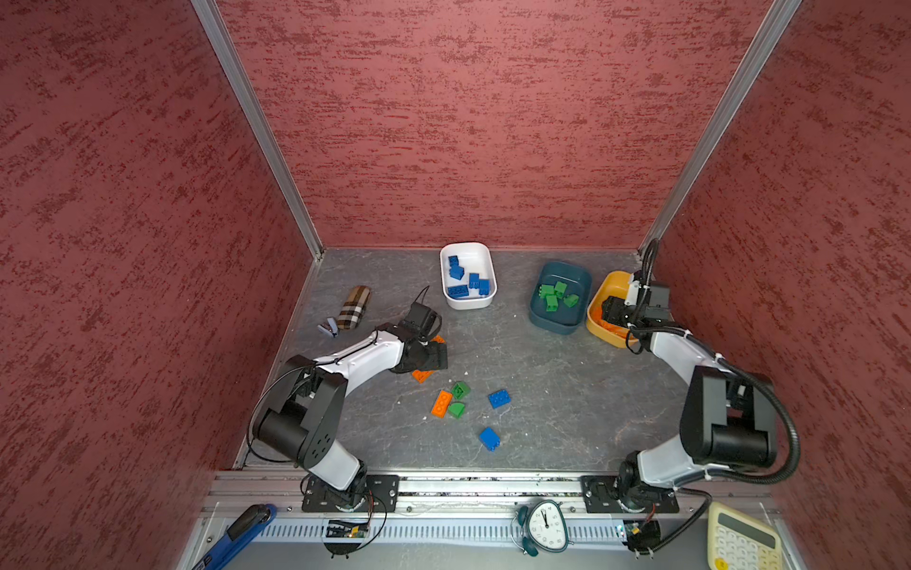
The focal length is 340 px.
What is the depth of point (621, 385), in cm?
93.1
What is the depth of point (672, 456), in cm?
56.5
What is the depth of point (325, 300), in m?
1.100
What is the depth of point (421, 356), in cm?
79.1
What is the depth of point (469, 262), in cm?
118.5
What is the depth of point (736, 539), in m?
0.688
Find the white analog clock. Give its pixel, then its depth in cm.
(541, 525), 68.8 cm
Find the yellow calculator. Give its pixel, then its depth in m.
(737, 540), 0.688 m
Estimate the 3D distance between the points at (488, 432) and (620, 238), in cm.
82.1
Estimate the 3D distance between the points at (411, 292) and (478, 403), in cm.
42.0
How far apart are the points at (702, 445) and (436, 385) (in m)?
0.615
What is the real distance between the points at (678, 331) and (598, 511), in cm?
42.6
